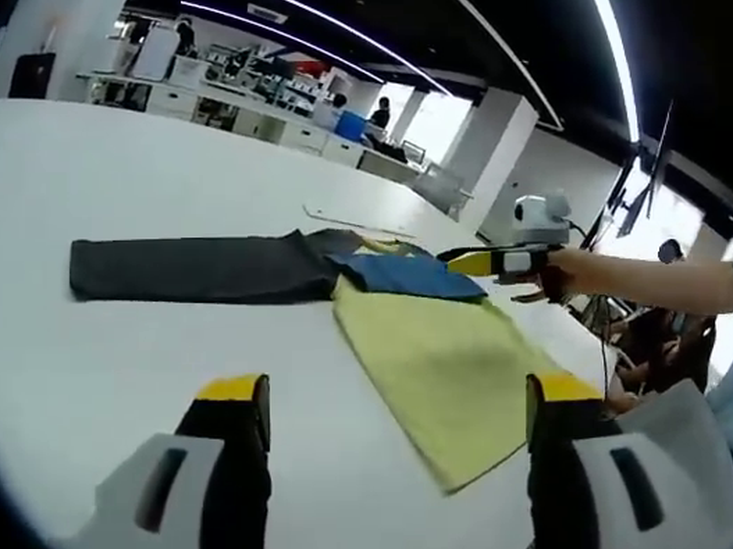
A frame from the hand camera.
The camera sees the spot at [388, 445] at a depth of 0.20 m.
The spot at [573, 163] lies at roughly 3.99 m from the camera.
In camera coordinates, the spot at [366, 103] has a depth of 5.91 m.
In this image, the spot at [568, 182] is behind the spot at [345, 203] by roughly 3.40 m.
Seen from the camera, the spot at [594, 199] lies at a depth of 3.73 m.
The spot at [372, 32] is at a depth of 4.01 m.
